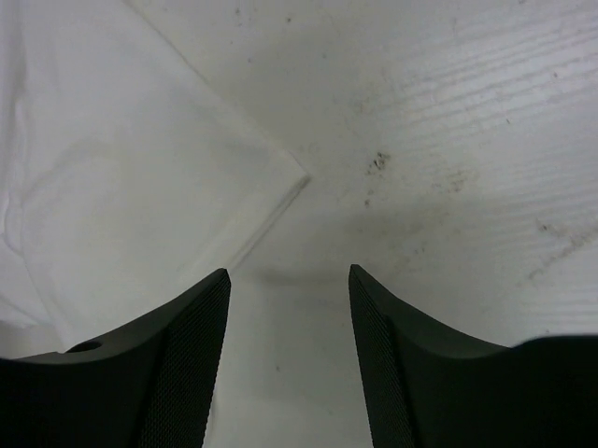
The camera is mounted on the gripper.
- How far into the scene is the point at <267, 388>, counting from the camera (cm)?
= 19.6
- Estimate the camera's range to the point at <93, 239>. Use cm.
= 22.6
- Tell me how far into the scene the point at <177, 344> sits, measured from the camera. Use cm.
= 8.6
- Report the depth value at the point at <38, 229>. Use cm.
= 24.5
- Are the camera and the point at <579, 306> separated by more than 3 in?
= yes
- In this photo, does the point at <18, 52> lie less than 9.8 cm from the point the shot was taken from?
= no
